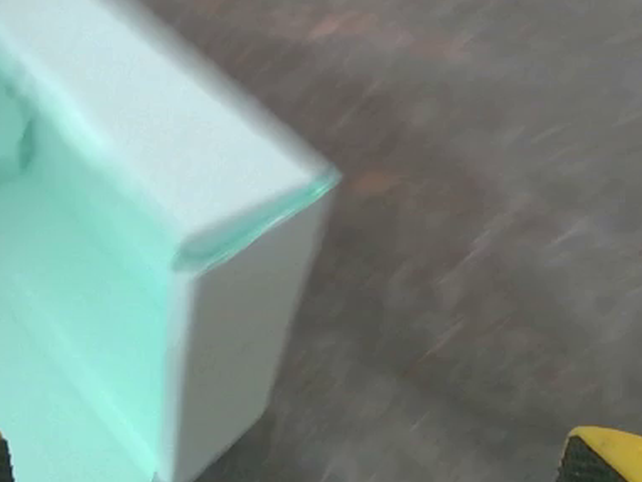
Work out how far point column 240, row 147 is from the camera's viewpoint. Tell me briefly.
From the lens, point column 240, row 147 is about 6 inches away.
Depth check: is point column 634, row 157 in front of point column 154, row 393 from the camera's point of view? Yes or no?
No.
How far is point column 139, row 285 to point column 395, row 326? Tell me briefly.
Point column 395, row 326 lies at a distance from point column 139, row 285 of about 5 inches.
